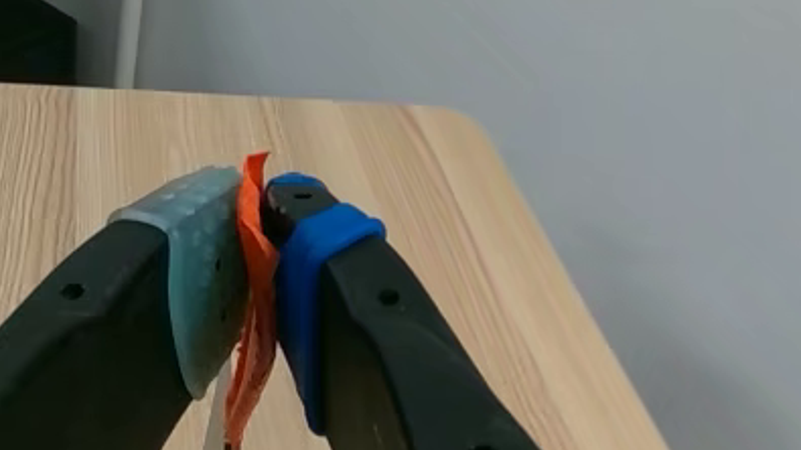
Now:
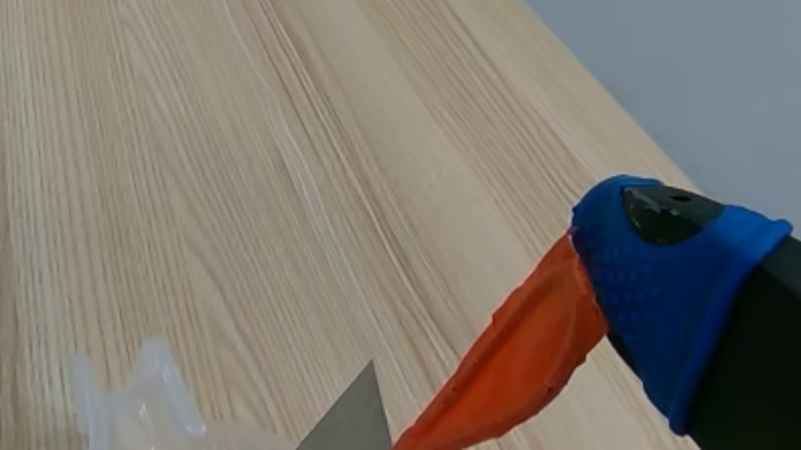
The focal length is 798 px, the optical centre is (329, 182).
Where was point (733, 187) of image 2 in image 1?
[733, 351]
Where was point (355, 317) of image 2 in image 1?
out of view
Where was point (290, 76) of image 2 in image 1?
hidden
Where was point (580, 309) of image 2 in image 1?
on the gripper
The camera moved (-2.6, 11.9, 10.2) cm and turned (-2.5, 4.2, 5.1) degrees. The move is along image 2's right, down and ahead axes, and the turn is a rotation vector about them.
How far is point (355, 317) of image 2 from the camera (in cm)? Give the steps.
Same point in image 1: out of view, so can't triangulate
Estimated depth ≈ 35.5 cm
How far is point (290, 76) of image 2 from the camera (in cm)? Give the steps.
Same point in image 1: hidden, so can't triangulate
Estimated depth ≈ 48.4 cm
